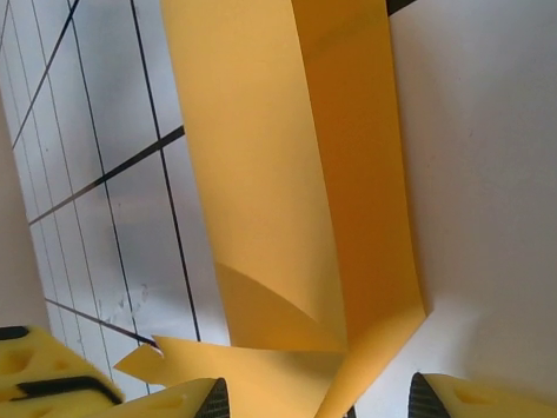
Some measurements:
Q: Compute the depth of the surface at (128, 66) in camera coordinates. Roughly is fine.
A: 22 cm.
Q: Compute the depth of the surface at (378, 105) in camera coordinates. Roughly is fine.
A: 10 cm.
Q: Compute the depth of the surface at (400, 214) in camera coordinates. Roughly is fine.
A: 10 cm.
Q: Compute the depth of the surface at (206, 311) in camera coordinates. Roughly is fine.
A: 20 cm.
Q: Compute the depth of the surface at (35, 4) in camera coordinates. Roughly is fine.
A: 37 cm.
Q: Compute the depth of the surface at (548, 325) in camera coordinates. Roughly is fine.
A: 8 cm.
